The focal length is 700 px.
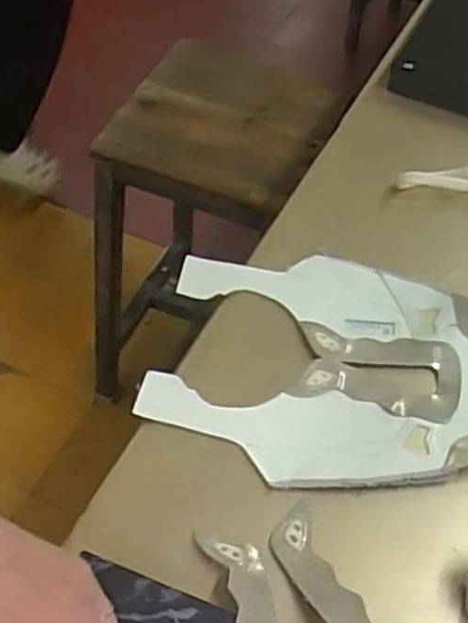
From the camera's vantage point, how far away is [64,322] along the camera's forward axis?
4.632 feet

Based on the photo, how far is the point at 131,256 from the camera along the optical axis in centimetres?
152.9

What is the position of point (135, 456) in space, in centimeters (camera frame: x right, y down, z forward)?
(-5.7, 8.7, 41.0)

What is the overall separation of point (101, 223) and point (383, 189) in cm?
53.2

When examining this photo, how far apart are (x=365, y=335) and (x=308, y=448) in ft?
0.326

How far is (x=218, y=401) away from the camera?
43.4cm

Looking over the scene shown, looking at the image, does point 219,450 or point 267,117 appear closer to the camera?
point 219,450

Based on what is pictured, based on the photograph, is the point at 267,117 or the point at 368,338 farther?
the point at 267,117

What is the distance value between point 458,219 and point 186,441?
28.1 cm

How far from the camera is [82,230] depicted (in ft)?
4.849

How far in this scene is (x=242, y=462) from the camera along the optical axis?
0.409 metres

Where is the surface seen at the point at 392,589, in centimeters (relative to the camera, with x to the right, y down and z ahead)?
(8.6, 15.1, 35.6)

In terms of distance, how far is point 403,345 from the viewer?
462 millimetres

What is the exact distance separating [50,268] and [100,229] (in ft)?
1.593

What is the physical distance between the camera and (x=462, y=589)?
1.160ft

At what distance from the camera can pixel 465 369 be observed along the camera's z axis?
453 millimetres

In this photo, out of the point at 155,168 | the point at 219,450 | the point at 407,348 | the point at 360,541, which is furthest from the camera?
the point at 155,168

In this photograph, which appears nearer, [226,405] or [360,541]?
[360,541]

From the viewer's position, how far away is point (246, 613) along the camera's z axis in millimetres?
327

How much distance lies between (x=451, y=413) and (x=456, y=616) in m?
0.128

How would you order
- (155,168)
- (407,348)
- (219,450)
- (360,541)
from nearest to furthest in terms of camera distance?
(360,541) → (219,450) → (407,348) → (155,168)

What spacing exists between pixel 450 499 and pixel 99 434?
923 millimetres

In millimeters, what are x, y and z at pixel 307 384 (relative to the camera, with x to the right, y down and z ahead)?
(47, 48, 441)
